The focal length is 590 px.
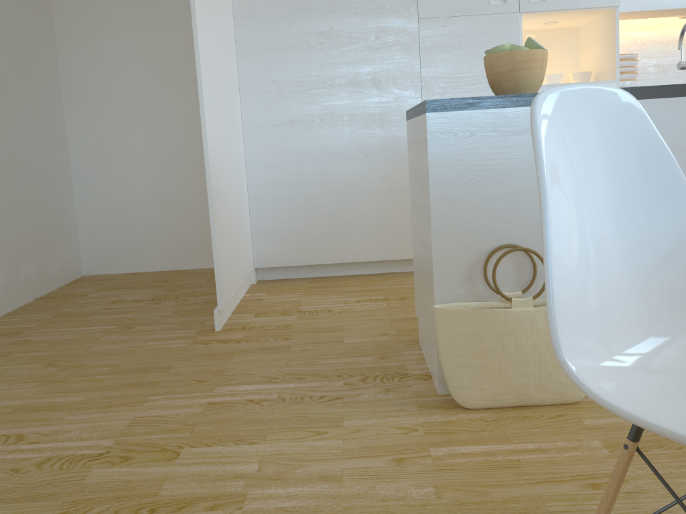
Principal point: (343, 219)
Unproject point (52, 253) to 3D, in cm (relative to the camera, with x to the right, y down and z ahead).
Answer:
(-192, 23, 392)

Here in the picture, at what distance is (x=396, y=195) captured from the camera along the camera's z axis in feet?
12.0

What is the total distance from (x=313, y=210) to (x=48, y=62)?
6.92ft

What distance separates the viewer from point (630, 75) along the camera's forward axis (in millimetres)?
3871

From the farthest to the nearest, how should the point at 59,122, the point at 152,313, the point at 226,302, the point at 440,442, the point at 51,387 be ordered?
the point at 59,122 > the point at 152,313 > the point at 226,302 > the point at 51,387 > the point at 440,442

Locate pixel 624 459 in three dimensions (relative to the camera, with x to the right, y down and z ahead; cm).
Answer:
(40, 34, 83)

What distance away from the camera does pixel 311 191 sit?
366 centimetres

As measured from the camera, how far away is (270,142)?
3625mm

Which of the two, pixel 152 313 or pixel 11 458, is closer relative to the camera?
pixel 11 458

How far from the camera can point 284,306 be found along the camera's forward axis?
10.3 ft

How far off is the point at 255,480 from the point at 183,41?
338cm

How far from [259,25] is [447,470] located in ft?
9.27

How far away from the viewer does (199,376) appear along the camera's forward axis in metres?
2.23

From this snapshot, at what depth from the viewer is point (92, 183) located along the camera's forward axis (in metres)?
4.27

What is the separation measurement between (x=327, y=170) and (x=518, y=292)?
1963 millimetres

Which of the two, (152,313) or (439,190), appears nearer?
(439,190)

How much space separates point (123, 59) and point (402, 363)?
3095mm

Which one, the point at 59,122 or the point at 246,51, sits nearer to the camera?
the point at 246,51

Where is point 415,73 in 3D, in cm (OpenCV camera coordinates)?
(44, -88, 357)

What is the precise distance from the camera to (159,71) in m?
4.17

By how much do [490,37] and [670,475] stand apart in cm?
273

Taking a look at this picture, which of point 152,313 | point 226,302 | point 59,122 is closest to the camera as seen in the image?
point 226,302

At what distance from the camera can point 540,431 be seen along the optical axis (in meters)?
1.66
